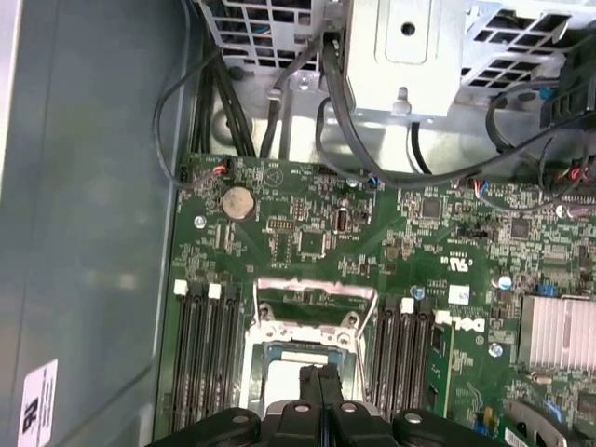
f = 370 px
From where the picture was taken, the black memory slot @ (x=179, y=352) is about 0.231 metres away.
